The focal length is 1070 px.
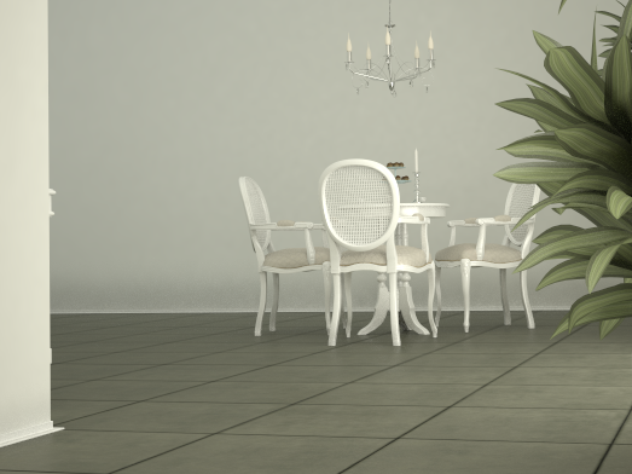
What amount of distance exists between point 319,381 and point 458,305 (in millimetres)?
4783

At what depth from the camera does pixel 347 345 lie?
619 cm

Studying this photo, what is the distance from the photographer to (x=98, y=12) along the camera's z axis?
34.4 feet

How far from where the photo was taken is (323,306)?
962cm

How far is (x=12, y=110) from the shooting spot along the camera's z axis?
3.37 m

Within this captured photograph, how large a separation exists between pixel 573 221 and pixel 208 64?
3702 mm

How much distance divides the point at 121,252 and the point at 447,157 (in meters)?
3.30

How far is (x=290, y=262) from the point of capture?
699cm

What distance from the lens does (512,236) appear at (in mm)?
7315

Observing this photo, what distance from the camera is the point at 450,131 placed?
30.2 ft

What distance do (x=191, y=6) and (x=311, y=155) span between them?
6.13 feet

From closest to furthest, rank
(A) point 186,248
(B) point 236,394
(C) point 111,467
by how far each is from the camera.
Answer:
(C) point 111,467 → (B) point 236,394 → (A) point 186,248

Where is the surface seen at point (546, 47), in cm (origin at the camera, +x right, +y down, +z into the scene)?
(41, -34, 185)

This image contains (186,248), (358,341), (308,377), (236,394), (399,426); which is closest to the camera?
(399,426)

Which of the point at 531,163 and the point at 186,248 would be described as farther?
the point at 186,248

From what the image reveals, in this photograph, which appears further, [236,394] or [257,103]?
[257,103]

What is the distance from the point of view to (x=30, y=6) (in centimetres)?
346

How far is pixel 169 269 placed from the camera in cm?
1019

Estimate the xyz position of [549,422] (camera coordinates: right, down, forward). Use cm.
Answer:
(72, 58, 328)

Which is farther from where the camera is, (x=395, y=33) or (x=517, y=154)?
(x=395, y=33)

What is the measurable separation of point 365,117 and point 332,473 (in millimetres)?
7012

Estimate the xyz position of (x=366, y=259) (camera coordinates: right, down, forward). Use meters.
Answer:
(0.29, 0.13, 6.14)

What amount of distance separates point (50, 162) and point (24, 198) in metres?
7.47
